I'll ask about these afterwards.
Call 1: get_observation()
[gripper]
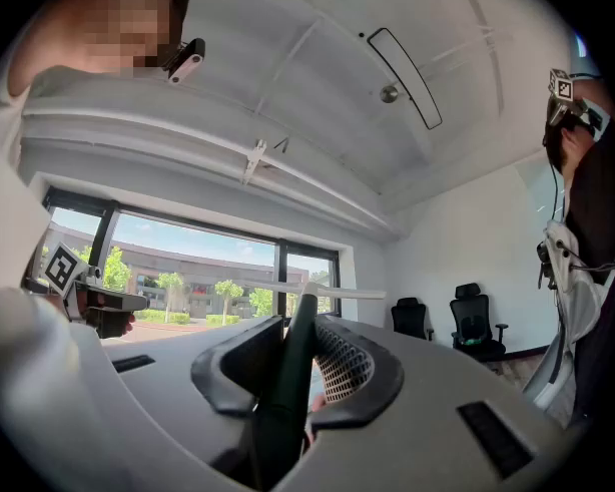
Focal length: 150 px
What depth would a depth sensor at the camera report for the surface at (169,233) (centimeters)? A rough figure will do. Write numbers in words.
one hundred seven centimetres

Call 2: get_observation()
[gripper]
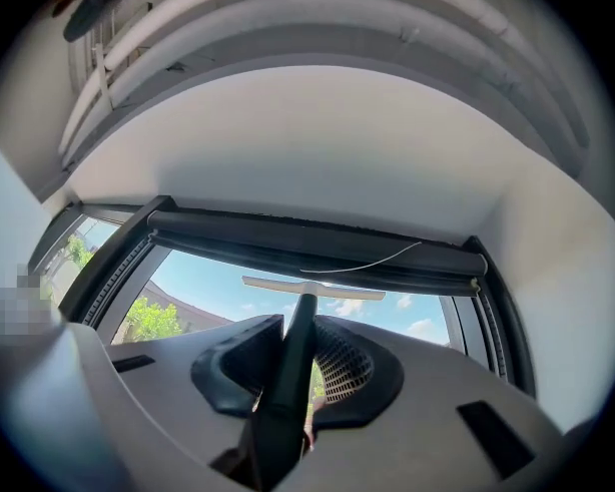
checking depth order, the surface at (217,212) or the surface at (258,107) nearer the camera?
the surface at (258,107)

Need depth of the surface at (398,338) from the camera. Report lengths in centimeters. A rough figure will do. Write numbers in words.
seven centimetres

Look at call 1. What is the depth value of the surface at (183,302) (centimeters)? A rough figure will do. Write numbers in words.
one hundred three centimetres

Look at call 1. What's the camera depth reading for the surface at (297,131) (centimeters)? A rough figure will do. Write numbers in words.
one hundred seventy-eight centimetres

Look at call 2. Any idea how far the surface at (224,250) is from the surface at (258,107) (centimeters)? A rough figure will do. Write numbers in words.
twenty-six centimetres

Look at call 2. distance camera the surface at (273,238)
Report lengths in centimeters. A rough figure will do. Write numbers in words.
twenty-six centimetres

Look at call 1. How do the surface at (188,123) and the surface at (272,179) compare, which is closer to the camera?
the surface at (188,123)

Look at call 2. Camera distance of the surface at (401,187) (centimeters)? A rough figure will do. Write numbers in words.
twenty-six centimetres

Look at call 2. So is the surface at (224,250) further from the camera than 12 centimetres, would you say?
yes

